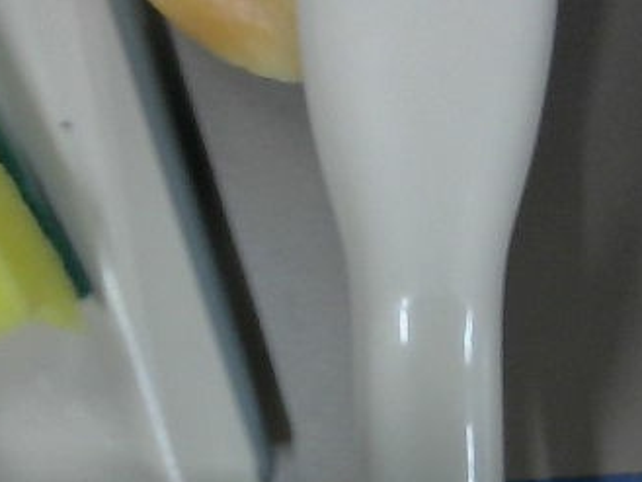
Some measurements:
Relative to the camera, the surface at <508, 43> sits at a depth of 12.9 centimeters.
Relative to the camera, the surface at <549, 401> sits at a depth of 19.0 centimeters.
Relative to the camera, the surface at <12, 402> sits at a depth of 20.1 centimeters.
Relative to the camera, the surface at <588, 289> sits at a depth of 18.5 centimeters.
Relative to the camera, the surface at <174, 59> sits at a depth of 18.5 centimeters.
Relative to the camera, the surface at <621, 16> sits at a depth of 17.4 centimeters.
